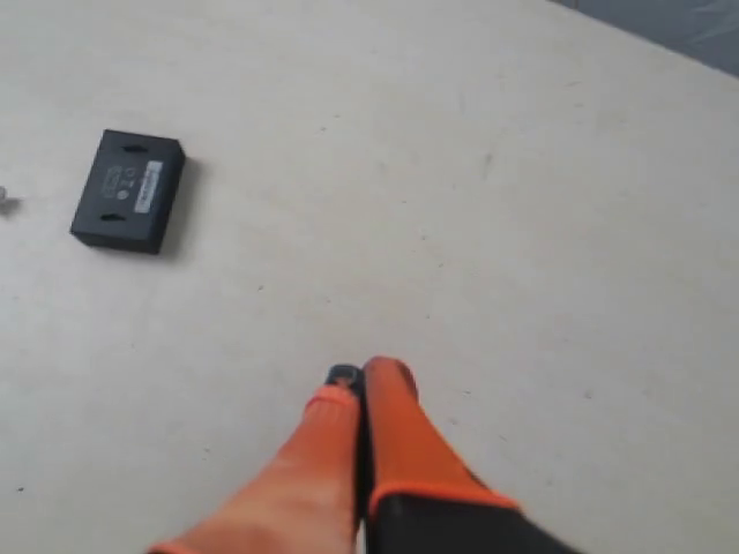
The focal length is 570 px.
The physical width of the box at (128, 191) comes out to 0.060 m.
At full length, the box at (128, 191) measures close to 0.085 m.
